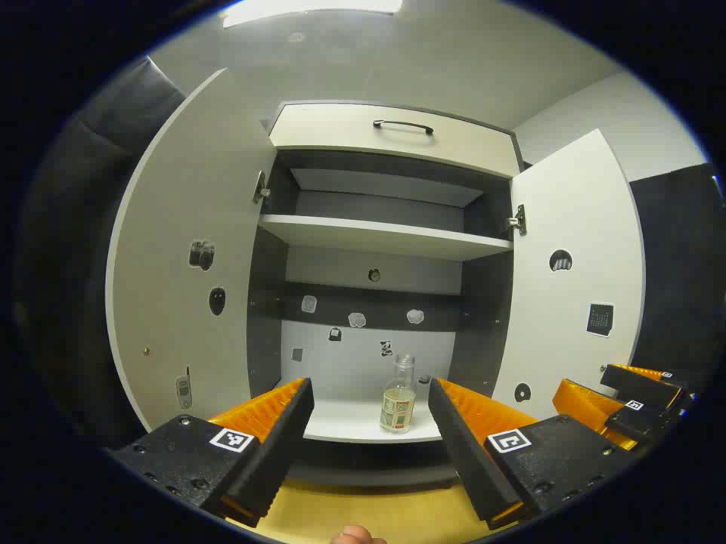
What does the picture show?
A gripper with black and orange fingers faces an open white and dark grey cabinet with stickers on it and a clear glass bottle inside.
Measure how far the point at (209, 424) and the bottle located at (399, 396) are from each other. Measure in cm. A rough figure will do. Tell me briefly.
That's roughly 40 cm.
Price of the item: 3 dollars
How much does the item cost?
The item costs 3 dollars.
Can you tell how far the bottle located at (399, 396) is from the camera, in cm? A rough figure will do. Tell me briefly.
About 39 cm from the camera.
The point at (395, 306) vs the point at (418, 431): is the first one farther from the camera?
yep
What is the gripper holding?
Nothing.
